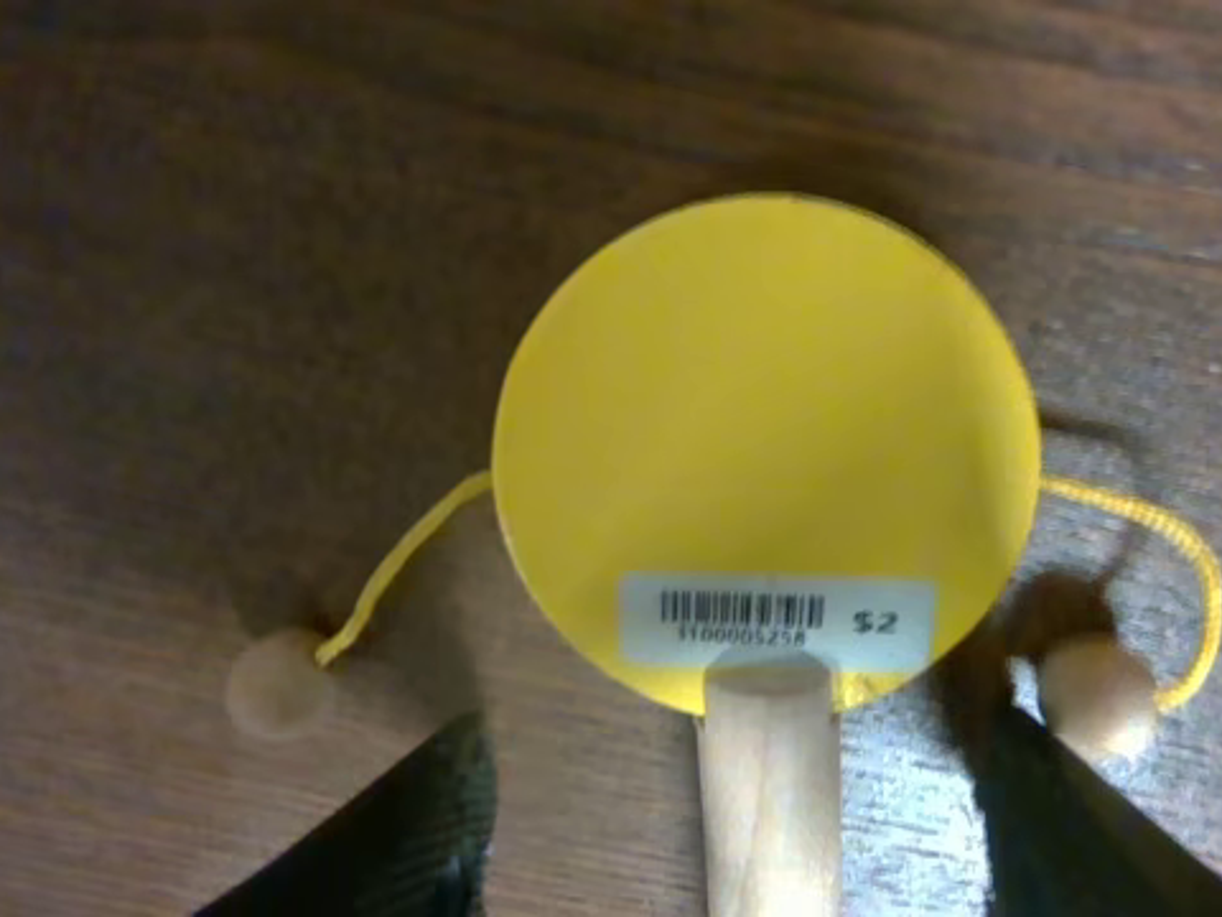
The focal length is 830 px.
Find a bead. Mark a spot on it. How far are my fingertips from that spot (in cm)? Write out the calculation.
Where the fingertips would meet: at (711, 758), depth ~ 9.5 cm
Bead: at (1095, 683), depth ~ 9.0 cm
Ahead = object depth - fingertip depth = 9.0 - 9.5 = -0.5 cm
Right of the fingertips ~ 4.2 cm
Down from the fingertips ~ -1.0 cm
Total distance = sqrt(ahead**2 + right**2 + down**2) = sqrt((-0.5)**2 + 4.2**2 + (-1.0)**2) = 4.3 cm
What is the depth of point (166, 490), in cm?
9.0
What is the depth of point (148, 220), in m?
0.080
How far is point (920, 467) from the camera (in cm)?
7.5
